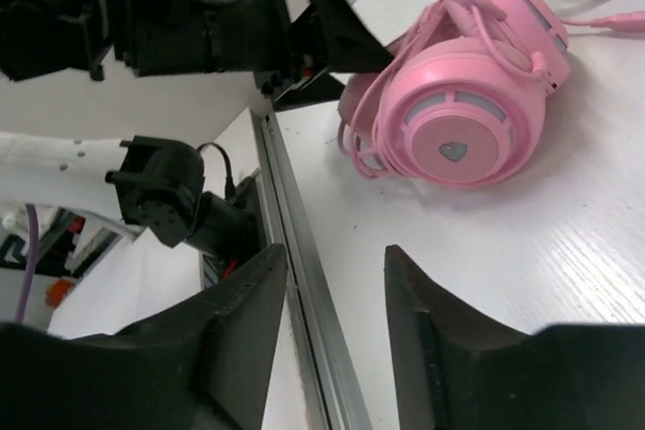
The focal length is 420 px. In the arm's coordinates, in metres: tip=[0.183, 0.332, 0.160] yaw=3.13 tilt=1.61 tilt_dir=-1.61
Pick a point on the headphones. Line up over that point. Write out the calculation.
Headphones: at (450, 117)
Where the gripper would land: (501, 372)
Error right in the picture ≈ 0.034 m (as if seen from straight overhead; perspective puts the point's pixel left of the landing spot)
Error up in the picture ≈ 0.119 m
Picture right, in the arm's axes = (cos(yaw), sin(yaw)) = (cos(3.13), sin(3.13)) = (-1.000, 0.012)
Picture up, in the arm's axes = (-sin(yaw), cos(yaw)) = (-0.012, -1.000)
Move = error right · picture right + error up · picture up = 0.034 · (-1.000, 0.012) + 0.119 · (-0.012, -1.000) = (-0.035, -0.119) m
Target = tip + move = (0.183, 0.332) + (-0.035, -0.119) = (0.148, 0.213) m
Length of the move = √((-0.035)² + (-0.119)²) = 0.124 m
Lined up already (within 0.02 m)? 0.124 ≥ 0.02, so no
